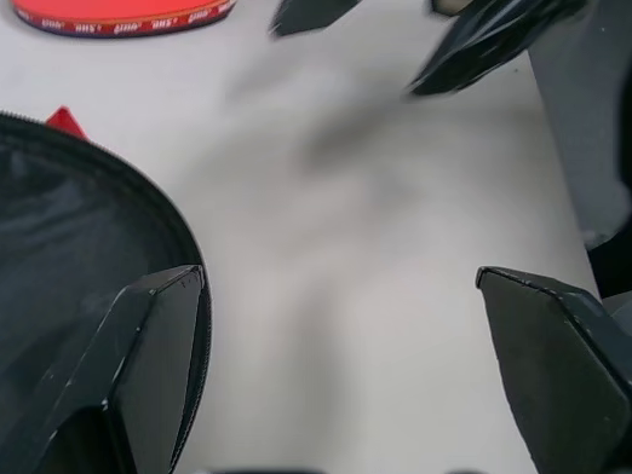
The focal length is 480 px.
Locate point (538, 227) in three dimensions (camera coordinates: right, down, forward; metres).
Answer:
(0.107, -0.004, 0.232)

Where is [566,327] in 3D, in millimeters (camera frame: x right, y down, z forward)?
(38, 14, 72)

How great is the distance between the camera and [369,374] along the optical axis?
0.568ft

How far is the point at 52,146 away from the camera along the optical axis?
0.611 ft

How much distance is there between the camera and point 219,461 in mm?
147

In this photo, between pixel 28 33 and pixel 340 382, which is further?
pixel 28 33

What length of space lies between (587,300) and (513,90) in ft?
0.896

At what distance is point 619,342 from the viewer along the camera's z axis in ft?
0.221

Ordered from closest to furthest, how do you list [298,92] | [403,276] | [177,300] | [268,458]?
[177,300], [268,458], [403,276], [298,92]

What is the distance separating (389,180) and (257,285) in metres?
0.093

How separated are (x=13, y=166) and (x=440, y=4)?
194 mm

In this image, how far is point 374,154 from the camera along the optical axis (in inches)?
10.12

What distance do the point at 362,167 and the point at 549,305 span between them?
0.178 m

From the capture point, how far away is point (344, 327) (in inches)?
7.31

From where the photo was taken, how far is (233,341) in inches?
6.92

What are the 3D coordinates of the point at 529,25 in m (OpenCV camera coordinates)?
(0.064, -0.064, 0.145)

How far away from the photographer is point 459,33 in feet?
0.472

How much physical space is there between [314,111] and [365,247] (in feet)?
0.339

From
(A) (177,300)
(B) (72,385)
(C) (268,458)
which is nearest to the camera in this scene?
(B) (72,385)

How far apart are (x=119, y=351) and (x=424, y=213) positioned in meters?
0.187

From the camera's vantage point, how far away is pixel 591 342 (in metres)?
0.067

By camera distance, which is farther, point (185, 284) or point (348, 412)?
point (348, 412)

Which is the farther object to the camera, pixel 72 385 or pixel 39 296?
pixel 39 296
